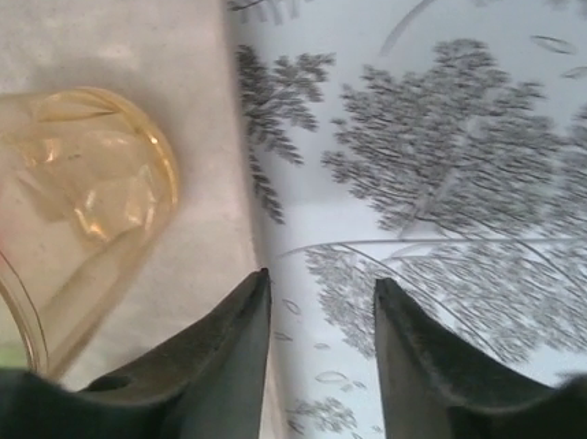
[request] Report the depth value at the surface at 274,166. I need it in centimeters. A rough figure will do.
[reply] Around 16 cm.
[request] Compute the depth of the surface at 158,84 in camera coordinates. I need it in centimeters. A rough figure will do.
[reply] The depth is 16 cm.
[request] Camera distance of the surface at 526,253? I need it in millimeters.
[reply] Approximately 152 mm.
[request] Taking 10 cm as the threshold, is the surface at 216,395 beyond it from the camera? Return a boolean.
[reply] False
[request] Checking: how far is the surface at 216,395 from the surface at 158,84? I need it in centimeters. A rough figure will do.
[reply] Around 11 cm.
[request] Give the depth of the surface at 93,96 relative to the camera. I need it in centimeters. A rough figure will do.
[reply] About 15 cm from the camera.
